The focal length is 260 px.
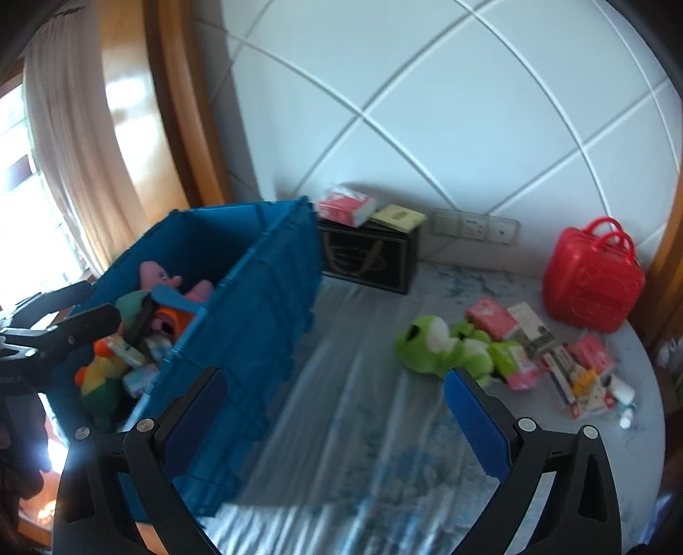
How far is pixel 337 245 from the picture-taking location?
67.3cm

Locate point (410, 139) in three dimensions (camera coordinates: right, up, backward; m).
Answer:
(0.186, 0.381, -0.560)

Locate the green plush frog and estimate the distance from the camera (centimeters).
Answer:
[444,346], 43.4 centimeters

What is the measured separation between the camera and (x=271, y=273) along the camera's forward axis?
368mm

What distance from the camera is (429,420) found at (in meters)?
0.430

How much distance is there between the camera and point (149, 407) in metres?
0.189

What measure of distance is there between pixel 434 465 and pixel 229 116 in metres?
1.018

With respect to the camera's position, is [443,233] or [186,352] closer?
[186,352]

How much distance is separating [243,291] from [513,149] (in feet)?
2.230

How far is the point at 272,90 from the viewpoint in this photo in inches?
21.70

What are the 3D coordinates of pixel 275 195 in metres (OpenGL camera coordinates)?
(-0.198, 0.312, -0.800)

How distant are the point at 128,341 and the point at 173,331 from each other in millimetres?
96

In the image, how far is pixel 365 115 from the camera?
1.808 feet

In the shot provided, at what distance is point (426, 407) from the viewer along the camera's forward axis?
45.1 centimetres

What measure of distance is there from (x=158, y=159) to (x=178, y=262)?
1.247 ft

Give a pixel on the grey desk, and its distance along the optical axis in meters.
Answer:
[342,427], 0.445 meters

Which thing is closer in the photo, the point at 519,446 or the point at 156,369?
the point at 519,446

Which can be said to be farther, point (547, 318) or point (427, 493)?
point (547, 318)

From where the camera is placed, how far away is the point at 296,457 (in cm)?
40.9
